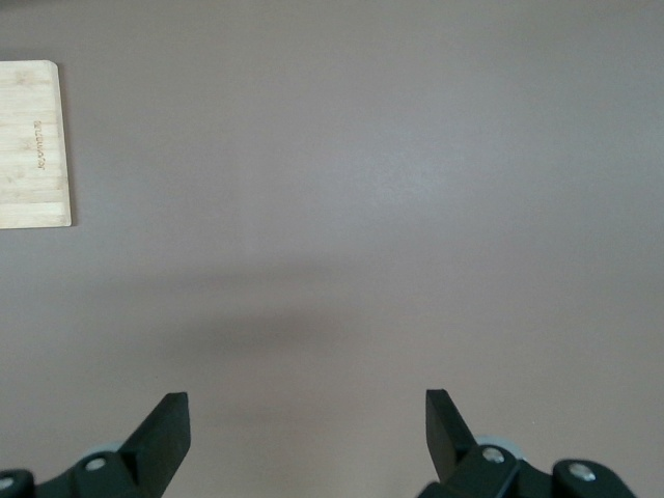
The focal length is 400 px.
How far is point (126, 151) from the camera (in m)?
0.600
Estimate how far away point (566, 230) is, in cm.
60.4
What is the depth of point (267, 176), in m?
0.601
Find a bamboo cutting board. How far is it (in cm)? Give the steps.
Position in the image: (33, 161)
Edge pixels: (35, 61), (35, 226)
Apparent span = 226 - 61 = 165 px
Real span ≈ 24.0 cm
Distance from the camera = focal length * real span / apparent span = 400 * 24.0 / 165 = 58.2 cm
